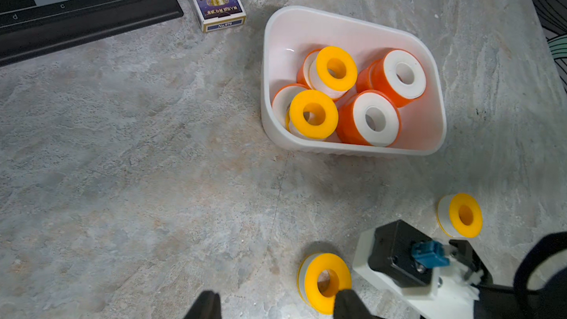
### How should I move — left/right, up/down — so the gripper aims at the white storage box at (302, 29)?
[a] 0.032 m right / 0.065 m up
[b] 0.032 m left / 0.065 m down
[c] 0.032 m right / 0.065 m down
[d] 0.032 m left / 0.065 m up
[a]

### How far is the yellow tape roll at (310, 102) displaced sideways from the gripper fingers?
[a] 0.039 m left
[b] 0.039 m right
[b]

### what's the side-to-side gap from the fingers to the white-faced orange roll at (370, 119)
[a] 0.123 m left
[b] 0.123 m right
[b]

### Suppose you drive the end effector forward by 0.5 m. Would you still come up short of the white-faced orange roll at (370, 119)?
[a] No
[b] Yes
[a]

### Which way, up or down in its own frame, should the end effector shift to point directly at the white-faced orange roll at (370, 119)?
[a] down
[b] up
[a]

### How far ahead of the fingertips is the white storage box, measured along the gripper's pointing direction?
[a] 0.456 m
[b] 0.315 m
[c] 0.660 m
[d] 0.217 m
[b]

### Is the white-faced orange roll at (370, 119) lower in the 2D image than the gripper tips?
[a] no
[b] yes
[a]

